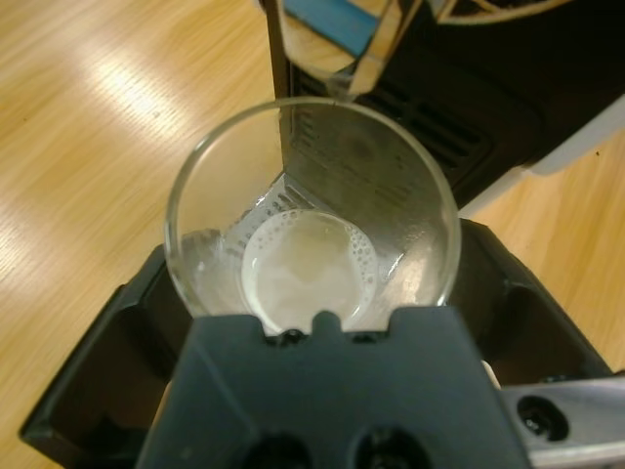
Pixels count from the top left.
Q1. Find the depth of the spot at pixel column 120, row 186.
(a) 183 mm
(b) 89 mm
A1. (a) 183 mm

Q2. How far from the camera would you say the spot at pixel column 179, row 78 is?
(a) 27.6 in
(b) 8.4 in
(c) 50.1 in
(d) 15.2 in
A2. (b) 8.4 in

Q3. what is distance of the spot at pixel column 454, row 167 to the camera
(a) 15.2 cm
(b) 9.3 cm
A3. (b) 9.3 cm

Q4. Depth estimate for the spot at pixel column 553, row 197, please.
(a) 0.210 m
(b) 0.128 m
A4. (a) 0.210 m

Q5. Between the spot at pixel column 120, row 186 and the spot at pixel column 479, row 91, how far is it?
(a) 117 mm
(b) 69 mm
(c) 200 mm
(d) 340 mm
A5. (c) 200 mm

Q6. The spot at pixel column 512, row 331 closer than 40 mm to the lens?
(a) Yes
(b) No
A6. (b) No

